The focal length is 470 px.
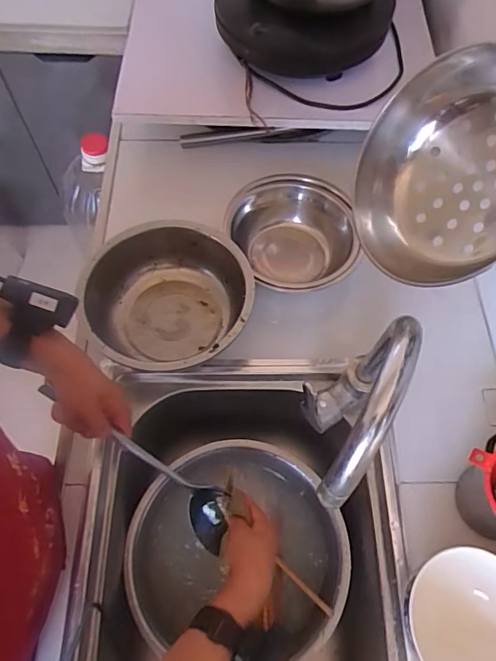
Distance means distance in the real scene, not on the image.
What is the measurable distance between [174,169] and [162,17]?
34.9 cm

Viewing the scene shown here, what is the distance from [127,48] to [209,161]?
374 mm

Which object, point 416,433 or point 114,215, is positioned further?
point 114,215

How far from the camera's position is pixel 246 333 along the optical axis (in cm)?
76.7

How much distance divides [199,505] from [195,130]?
0.617 metres

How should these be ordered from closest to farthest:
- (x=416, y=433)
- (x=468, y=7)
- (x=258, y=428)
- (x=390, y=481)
1. (x=390, y=481)
2. (x=416, y=433)
3. (x=258, y=428)
4. (x=468, y=7)

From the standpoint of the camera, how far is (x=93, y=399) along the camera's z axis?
50.6cm

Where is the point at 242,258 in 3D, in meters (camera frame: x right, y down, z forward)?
(-0.007, -0.099, 0.651)

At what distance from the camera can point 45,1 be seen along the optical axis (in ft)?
4.060

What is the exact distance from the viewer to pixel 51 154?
1377mm

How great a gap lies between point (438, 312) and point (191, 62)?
2.254 feet

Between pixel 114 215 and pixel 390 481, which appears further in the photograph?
pixel 114 215

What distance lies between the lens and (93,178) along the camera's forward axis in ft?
3.915

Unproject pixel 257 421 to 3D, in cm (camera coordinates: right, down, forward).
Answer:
(1.5, 15.1, 78.7)

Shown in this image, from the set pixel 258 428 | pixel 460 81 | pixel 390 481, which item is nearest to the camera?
pixel 460 81

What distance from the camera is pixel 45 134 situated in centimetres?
133.0

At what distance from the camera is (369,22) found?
2.304ft

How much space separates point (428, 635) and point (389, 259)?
1.339 ft

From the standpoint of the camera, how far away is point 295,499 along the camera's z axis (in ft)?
2.361

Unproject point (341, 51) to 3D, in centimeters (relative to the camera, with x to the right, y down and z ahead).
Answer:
(13.9, -41.4, 70.4)

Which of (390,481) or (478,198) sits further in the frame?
(390,481)

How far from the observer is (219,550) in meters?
0.575

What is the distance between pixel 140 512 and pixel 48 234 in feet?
4.169
